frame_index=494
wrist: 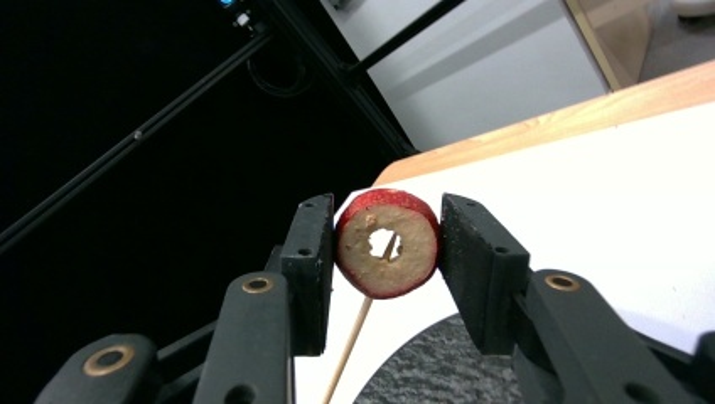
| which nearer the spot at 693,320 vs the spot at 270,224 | spot at 693,320 |
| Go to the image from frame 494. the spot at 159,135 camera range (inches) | 49.3 |
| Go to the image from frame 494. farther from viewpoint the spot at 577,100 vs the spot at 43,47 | spot at 577,100 |
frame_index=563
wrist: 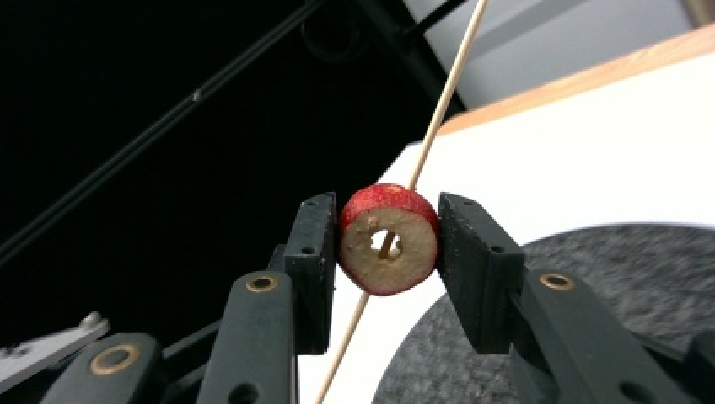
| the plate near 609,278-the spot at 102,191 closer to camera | plate near 609,278 |
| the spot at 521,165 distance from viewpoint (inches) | 13.1 |
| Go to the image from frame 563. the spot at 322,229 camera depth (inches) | 3.4 |
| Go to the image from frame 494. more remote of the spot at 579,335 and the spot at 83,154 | spot at 83,154 |
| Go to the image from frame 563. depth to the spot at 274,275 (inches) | 2.9 |
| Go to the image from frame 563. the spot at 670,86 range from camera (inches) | 10.8 |
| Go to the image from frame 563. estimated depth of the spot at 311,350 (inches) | 3.1 |
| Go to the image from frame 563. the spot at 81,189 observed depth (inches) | 43.0 |
